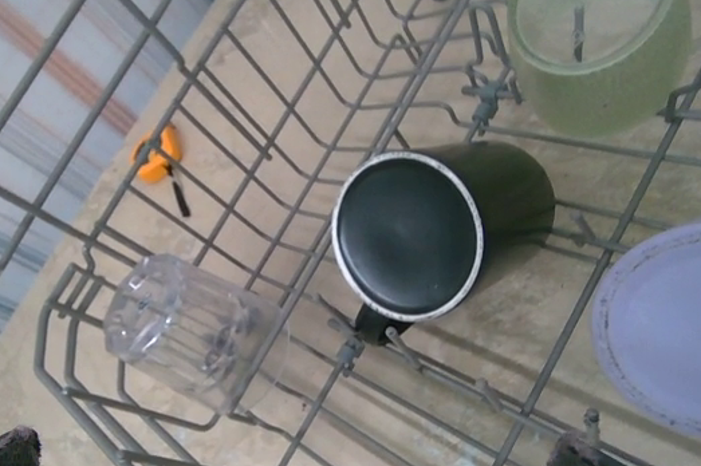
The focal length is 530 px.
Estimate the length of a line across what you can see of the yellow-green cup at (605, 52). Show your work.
Physical size ~ 8.0 cm
Endpoints: (510, 52), (688, 52)
Size in pixels = 688 - 510 = 178 px
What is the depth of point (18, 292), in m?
0.702
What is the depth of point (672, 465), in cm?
25.5
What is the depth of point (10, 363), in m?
0.590
